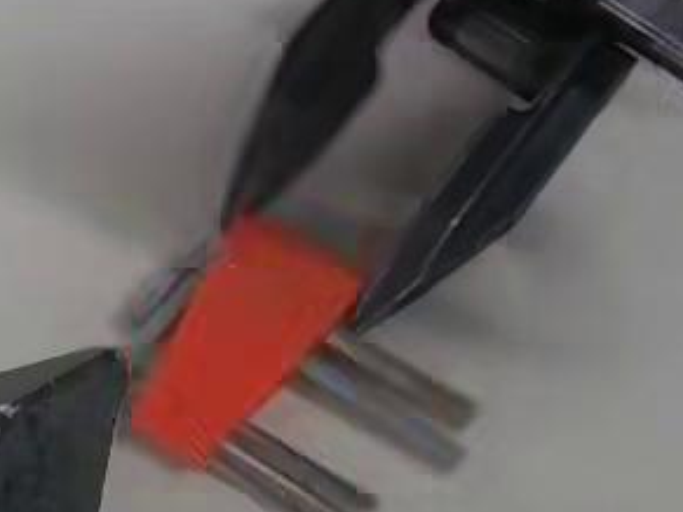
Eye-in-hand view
the spot at 435,34 distance from lens: 19.8cm.
the spot at 559,5 depth estimate: 17.3cm.
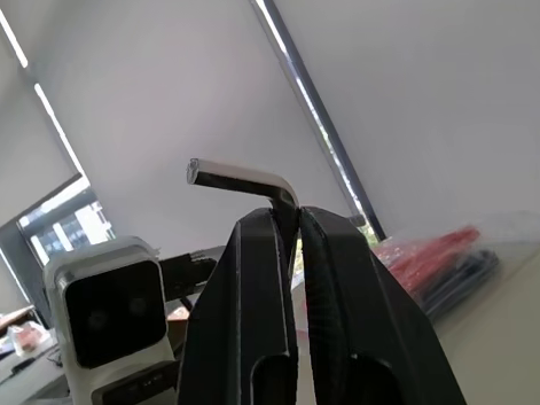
the spot at 308,45 distance from lens: 106.9cm.
the spot at 362,188 depth estimate: 117.6cm.
